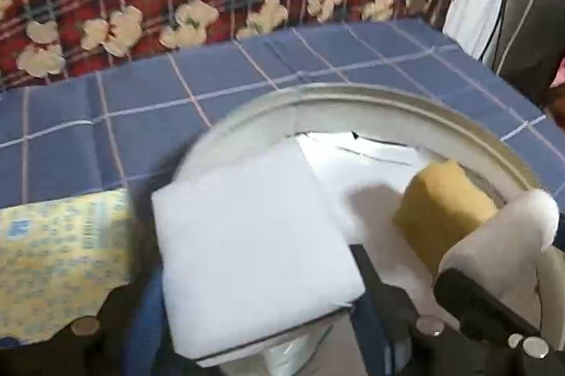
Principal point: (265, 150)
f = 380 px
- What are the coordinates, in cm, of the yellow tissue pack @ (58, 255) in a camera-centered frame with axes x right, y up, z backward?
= (-10.6, -5.2, -17.5)
